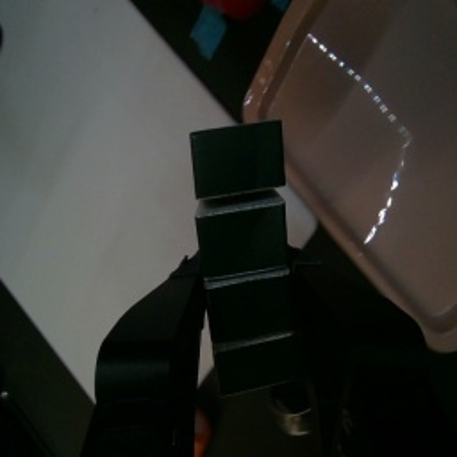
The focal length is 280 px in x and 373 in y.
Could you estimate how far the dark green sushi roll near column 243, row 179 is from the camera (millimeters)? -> Around 106 millimeters.
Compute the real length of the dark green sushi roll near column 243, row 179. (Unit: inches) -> Around 1.3 inches long.
